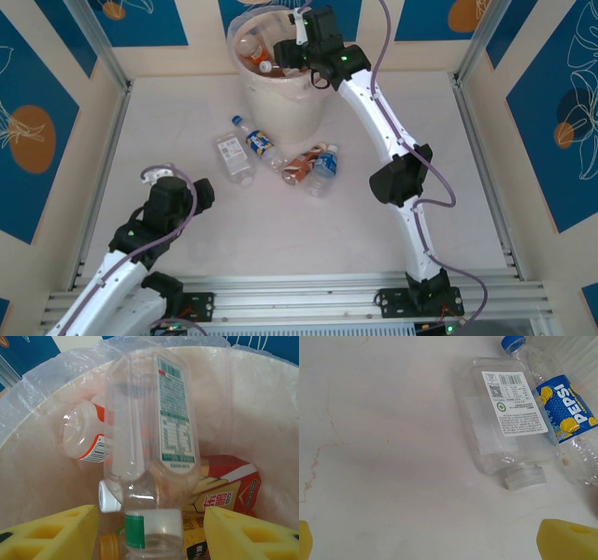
The camera sees the Pepsi bottle seen at (564, 413) at a depth of 10.8 inches.
To center on the Pepsi bottle seen at (564, 413), the arm must translate right.
